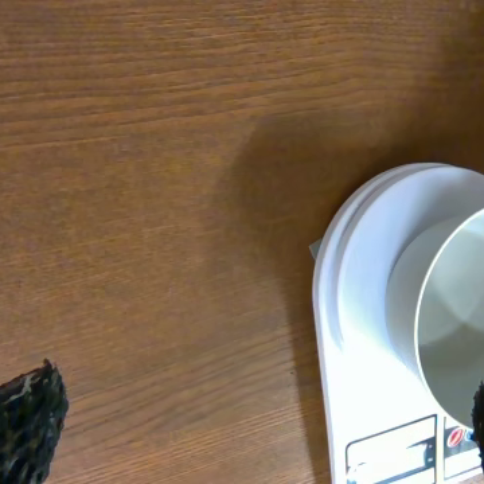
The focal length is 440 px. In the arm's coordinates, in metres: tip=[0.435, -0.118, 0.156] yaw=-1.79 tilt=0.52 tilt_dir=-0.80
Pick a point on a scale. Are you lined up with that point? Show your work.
Scale: pixel (398, 442)
Going straight down, the gripper lands at: (191, 292)
Offset right in the image ≈ 0.129 m
Offset up in the image ≈ -0.099 m
Image right, in the arm's axes = (cos(yaw), sin(yaw)) = (cos(-1.79), sin(-1.79)) = (-0.217, -0.976)
Image up, in the arm's axes = (-sin(yaw), cos(yaw)) = (0.976, -0.217)
Move = offset right × image right + offset up × image up = 0.129 × (-0.217, -0.976) + (-0.099) × (0.976, -0.217) = (-0.125, -0.104) m
Goal = tip + move = (0.435, -0.118) + (-0.125, -0.104) = (0.310, -0.222) m
Distance to move = √((-0.125)² + (-0.104)²) = 0.163 m
Lined up (within 0.02 m)? 0.163 ≥ 0.02, so no
